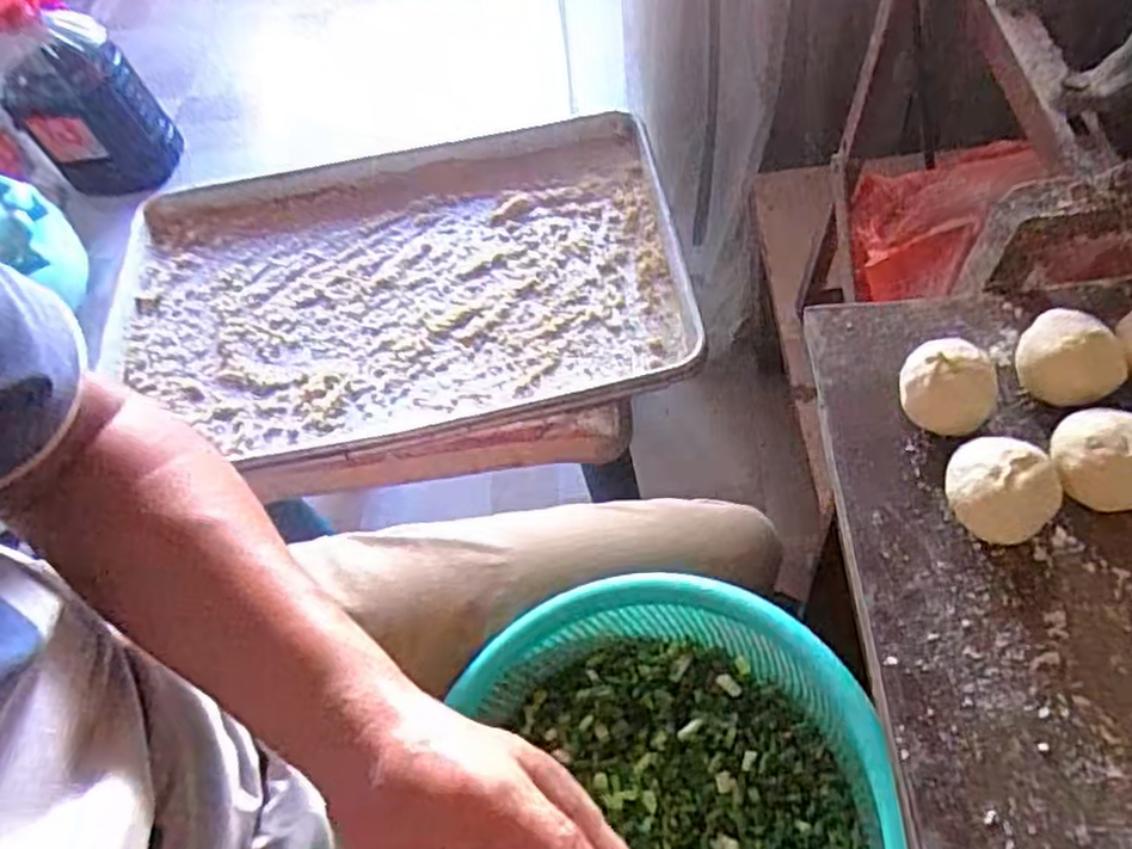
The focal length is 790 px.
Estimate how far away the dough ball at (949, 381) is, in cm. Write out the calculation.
Edge pixels: (898, 387), (999, 387)
True span ≈ 5.1 cm
Apparent span = 999 − 898 = 101 px
Depth = focal length × true span ÷ apparent span = 790 × 5.1 ÷ 101 = 39.9 cm
